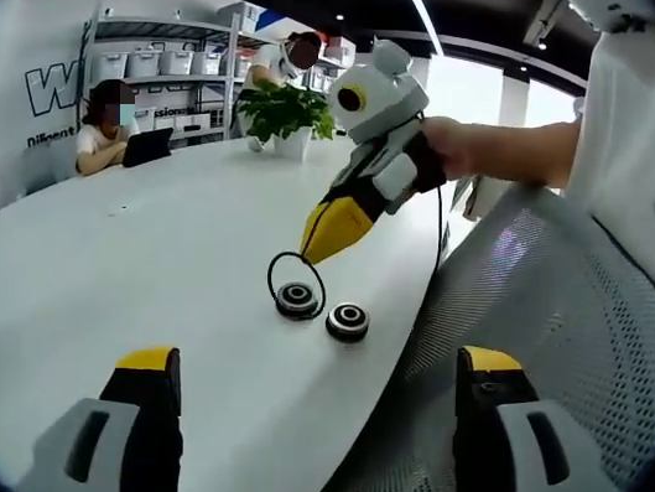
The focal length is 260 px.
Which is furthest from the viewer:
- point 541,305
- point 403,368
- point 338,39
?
point 338,39

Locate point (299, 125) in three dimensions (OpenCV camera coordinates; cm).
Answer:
(-10.2, -42.3, 85.2)

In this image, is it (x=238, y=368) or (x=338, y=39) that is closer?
(x=238, y=368)

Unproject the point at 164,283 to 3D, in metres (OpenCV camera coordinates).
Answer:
(-0.205, 0.049, 0.281)

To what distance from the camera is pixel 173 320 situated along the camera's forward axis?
237 millimetres

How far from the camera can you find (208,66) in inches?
73.19

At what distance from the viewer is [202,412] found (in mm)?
160

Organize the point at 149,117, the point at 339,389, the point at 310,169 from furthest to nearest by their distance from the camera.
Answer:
the point at 149,117 > the point at 310,169 > the point at 339,389

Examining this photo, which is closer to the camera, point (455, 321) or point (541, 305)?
point (541, 305)

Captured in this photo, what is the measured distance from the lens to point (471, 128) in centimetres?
21.7

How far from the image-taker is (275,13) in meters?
2.73

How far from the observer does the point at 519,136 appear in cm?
21.7

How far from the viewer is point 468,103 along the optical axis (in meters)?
4.35

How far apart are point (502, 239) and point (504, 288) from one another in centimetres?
7.8

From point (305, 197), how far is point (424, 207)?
11.52 inches

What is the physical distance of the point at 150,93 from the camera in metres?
1.90

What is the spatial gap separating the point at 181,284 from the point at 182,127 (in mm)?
2575

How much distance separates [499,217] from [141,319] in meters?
0.45

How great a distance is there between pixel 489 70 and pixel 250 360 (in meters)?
6.29

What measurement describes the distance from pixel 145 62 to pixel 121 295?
90.10 inches

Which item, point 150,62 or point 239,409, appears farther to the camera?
point 150,62

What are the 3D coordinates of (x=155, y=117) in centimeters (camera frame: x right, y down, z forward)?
(-184.3, -134.0, 208.6)

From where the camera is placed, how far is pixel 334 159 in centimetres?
100.5
